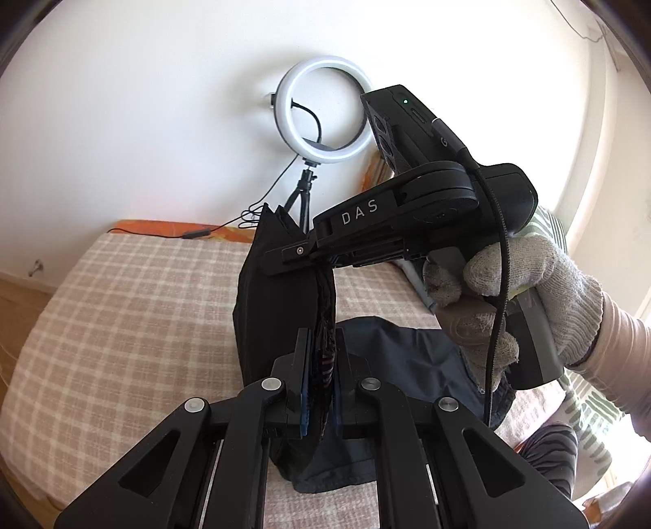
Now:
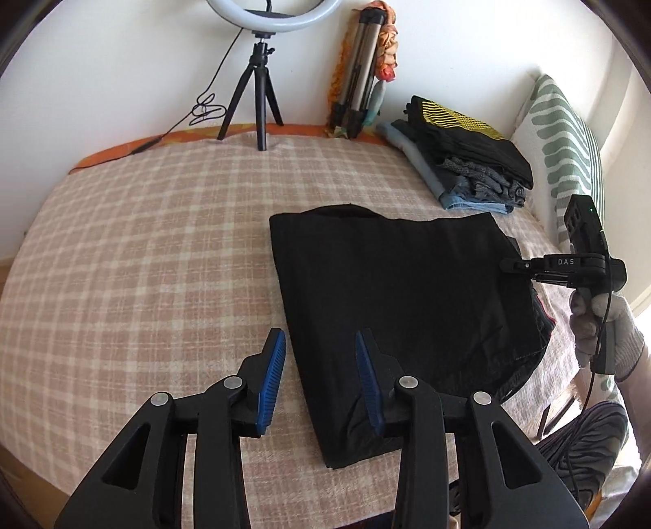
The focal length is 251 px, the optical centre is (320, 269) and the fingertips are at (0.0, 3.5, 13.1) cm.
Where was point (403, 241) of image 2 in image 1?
[408, 341]
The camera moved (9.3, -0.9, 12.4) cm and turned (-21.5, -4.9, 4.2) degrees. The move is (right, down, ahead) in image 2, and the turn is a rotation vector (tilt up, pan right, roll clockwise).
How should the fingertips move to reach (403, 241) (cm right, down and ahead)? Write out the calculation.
Match in image 1: (408, 341)
Lens distortion: too large to triangulate
Estimated depth ~ 28.0 cm
Right of the camera ~ 9.7 cm
Down from the camera ~ -3.3 cm
Offset = (right, down, depth) - fingertips = (9.7, -3.3, 28.0) - (0.0, 3.5, 13.1) = (9.7, -6.8, 14.9) cm
Between the fingers? no
